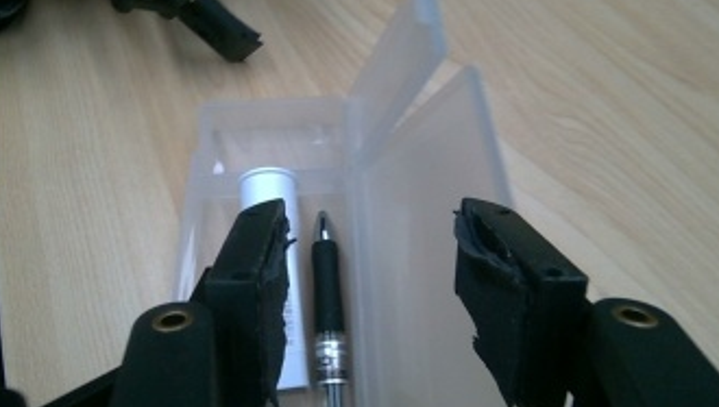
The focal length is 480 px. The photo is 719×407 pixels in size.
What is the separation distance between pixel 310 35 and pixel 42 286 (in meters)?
0.190

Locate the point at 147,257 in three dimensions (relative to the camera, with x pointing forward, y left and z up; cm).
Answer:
(20.4, 9.4, -2.4)

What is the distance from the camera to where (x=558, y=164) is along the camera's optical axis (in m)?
0.233

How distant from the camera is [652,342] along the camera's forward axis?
64mm

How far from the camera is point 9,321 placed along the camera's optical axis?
0.188m

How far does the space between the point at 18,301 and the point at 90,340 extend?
3.9 centimetres

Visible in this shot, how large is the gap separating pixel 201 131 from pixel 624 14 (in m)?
0.255

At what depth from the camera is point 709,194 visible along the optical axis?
0.226 metres

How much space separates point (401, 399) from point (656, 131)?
18.4cm

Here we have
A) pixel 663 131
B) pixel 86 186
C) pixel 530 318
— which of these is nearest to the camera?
pixel 530 318

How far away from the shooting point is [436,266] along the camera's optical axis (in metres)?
0.205

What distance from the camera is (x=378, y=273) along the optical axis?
20.3cm

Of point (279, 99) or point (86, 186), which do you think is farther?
point (279, 99)

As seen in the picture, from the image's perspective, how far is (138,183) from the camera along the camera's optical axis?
0.729 feet

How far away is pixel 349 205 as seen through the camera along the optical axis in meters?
0.219

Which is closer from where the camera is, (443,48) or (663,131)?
(443,48)

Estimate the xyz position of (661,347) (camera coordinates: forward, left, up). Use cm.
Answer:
(6.3, -3.9, -1.9)

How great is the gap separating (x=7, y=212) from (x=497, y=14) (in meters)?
0.285

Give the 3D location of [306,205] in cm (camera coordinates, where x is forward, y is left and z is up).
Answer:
(21.9, 2.5, -0.1)

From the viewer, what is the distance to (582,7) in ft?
0.957

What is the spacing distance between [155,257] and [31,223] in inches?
2.54

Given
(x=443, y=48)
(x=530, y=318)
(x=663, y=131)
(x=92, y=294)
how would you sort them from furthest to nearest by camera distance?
1. (x=663, y=131)
2. (x=92, y=294)
3. (x=443, y=48)
4. (x=530, y=318)

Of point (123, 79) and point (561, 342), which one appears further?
point (123, 79)
